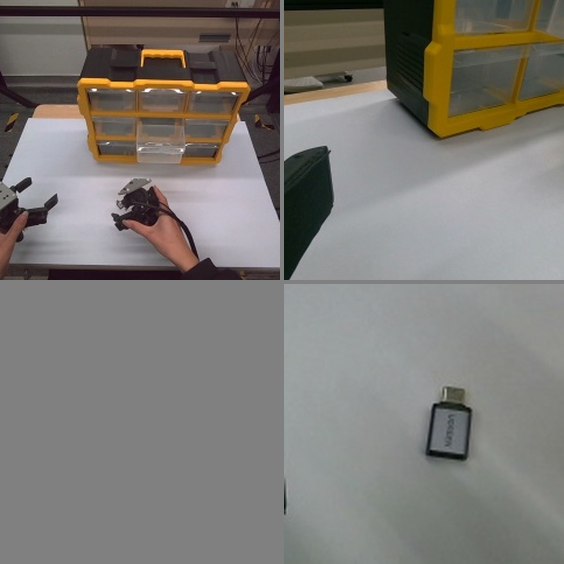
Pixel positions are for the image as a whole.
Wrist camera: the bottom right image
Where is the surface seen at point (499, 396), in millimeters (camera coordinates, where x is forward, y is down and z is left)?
(153, -10, -28)

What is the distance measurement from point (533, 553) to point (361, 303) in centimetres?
11.6

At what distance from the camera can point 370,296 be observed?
0.169 meters

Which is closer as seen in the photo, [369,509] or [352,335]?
[369,509]

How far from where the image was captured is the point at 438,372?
15.6cm

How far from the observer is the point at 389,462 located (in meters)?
0.142

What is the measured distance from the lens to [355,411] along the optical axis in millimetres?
149

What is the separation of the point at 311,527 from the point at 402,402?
0.179 feet

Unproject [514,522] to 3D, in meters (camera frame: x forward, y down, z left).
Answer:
(0.135, 0.032, -0.030)

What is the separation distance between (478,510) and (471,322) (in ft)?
0.250

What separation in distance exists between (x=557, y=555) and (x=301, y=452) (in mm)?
92

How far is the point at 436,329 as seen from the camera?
6.44 inches

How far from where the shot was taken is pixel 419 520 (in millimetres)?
135

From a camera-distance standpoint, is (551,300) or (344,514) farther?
(551,300)

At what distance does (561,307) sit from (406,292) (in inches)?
2.55

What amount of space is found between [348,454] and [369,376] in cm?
3.2

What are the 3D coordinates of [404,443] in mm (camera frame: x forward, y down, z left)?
(145, 7, 7)

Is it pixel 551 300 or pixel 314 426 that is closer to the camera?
pixel 314 426

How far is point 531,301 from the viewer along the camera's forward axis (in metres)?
0.170

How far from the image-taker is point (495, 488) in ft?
0.458

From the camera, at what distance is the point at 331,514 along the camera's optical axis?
5.29 inches
